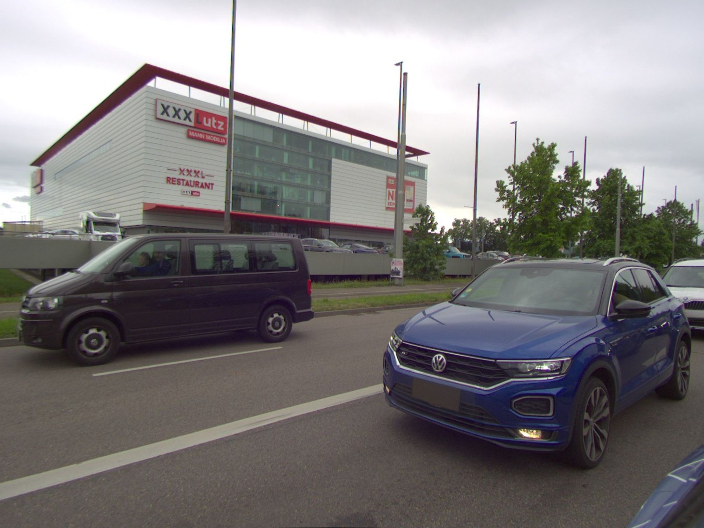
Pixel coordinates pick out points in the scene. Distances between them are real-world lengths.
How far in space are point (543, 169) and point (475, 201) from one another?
1194 cm

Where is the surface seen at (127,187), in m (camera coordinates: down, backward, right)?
(-12.53, -72.25, -38.10)

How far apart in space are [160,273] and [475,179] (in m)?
22.3

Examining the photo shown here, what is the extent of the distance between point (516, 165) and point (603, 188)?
16430 millimetres

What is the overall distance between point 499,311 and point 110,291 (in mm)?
5339

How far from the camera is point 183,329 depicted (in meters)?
6.89

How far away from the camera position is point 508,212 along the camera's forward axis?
113ft

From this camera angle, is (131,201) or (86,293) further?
(131,201)

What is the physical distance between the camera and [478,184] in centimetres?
2611

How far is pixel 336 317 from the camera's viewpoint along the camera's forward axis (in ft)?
37.3

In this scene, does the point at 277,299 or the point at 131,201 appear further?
the point at 131,201

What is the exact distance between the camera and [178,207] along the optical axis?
65783 mm

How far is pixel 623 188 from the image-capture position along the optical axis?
41971 mm

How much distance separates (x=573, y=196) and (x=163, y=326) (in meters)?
33.0

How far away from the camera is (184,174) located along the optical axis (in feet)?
236

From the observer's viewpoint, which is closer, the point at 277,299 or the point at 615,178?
the point at 277,299

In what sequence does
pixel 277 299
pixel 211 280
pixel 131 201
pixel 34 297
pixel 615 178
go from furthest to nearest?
1. pixel 131 201
2. pixel 615 178
3. pixel 277 299
4. pixel 211 280
5. pixel 34 297

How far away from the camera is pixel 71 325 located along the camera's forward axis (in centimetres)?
617

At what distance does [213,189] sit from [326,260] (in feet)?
187

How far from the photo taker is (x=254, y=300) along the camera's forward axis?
25.0 feet

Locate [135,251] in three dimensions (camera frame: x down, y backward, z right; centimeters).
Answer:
(-19, -653, -332)

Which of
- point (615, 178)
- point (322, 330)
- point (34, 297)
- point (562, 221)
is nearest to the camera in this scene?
point (34, 297)

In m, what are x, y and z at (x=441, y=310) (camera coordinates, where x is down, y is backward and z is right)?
(0.42, -4.21, 0.85)
